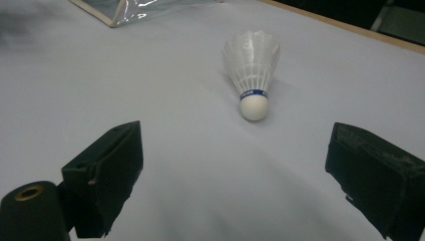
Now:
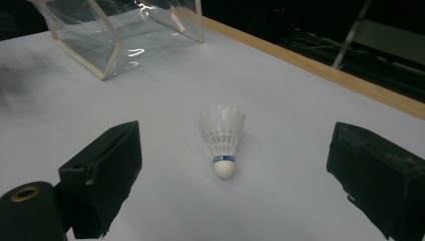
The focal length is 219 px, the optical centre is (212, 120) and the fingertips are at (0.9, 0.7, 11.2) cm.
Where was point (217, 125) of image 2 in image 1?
[246, 53]
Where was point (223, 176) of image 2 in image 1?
[253, 116]
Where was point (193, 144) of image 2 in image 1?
[214, 86]
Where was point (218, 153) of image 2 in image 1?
[246, 88]
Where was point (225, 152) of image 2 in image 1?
[256, 86]
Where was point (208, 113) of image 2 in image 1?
[235, 41]
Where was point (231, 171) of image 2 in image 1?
[263, 107]
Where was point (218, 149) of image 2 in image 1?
[246, 83]
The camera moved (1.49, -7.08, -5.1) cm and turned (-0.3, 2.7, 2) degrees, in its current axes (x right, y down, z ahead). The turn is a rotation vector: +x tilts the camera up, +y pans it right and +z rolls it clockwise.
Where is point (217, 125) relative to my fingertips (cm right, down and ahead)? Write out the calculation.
Same point in image 1: (246, 53)
Lens distortion: small
Without the rotation = (246, 53) rotated by (0.3, -2.7, -2) degrees = (233, 51)
Disparity in y = 51 - 125 = -74 px
Pixels from centre = 51 - 120 = -69 px
Depth = (focal length · move down - pixels from centre · move ahead) / disparity = (219 · (-7.08) - (-69) · (-5.1)) / (-74) = (-1550.52 - 351.9) / (-74) = -1902.42 / (-74) = 25.7 cm
Right of the camera = (x - centre x) · depth / focal length = (217 - 212) · 25.7 / 219 = 0.6 cm
Down from the camera = (y - centre y) · depth / focal length = (125 - 120) · 25.7 / 219 = 0.6 cm
Offset = (right, down, depth) - fingertips = (0.6, 0.6, 25.7) - (0.9, 0.7, 11.2) = (-0.3, -0.1, 14.5) cm
If I closed now, would that point be between the fingertips? no
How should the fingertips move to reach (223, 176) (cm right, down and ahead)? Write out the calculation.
Same point in image 1: (253, 116)
Lens distortion: small
Without the rotation = (253, 116) rotated by (0.3, -2.7, -2) degrees = (242, 114)
Disparity in y = 114 - 176 = -62 px
Pixels from centre = 114 - 120 = -6 px
Depth = (focal length · move down - pixels from centre · move ahead) / disparity = (219 · (-7.08) - (-6) · (-5.1)) / (-62) = (-1550.52 - 30.6) / (-62) = -1581.12 / (-62) = 25.5 cm
Right of the camera = (x - centre x) · depth / focal length = (223 - 212) · 25.5 / 219 = 1.3 cm
Down from the camera = (y - centre y) · depth / focal length = (176 - 120) · 25.5 / 219 = 6.5 cm
Offset = (right, down, depth) - fingertips = (1.3, 6.5, 25.5) - (0.9, 0.7, 11.2) = (0.4, 5.8, 14.3) cm
If I closed now, would that point be between the fingertips? no
